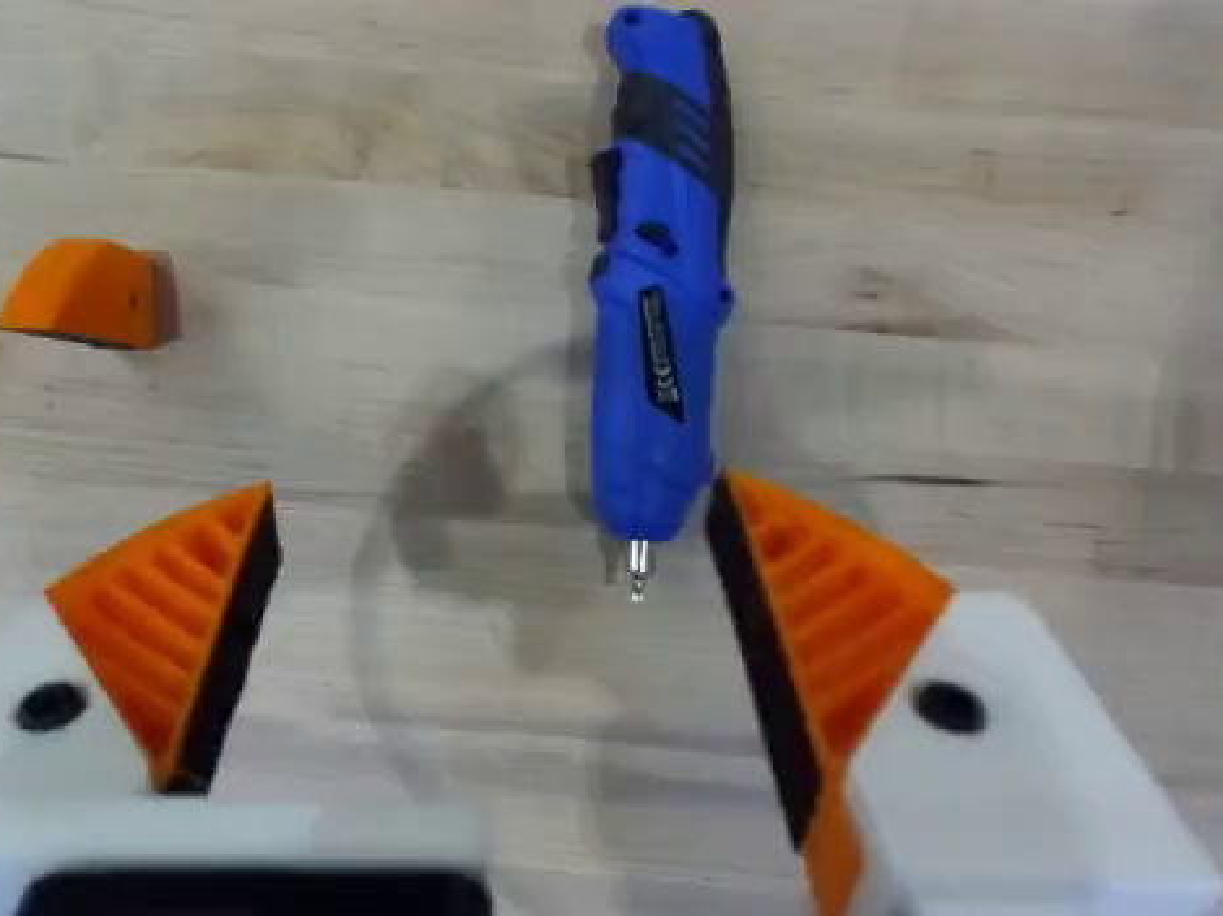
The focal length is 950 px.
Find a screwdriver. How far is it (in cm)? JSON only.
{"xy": [659, 287], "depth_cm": 35.4}
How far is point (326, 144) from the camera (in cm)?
40.1
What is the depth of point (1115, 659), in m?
0.393
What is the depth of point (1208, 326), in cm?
38.7
